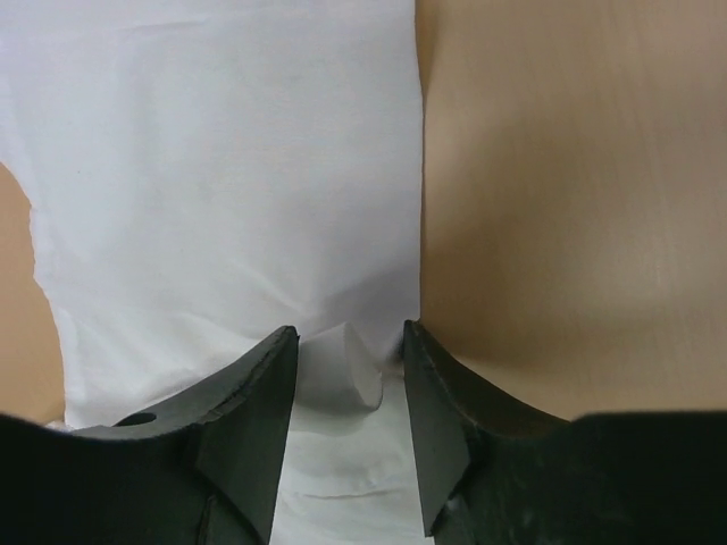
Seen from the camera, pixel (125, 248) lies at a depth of 185 millimeters.
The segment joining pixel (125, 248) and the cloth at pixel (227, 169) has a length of 70 millimeters.
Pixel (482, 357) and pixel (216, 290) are 101 millimeters apart.
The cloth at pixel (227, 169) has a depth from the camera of 148 millimeters.
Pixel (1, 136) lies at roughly 190 millimeters from the camera.
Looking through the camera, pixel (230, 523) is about 75 millimeters away.
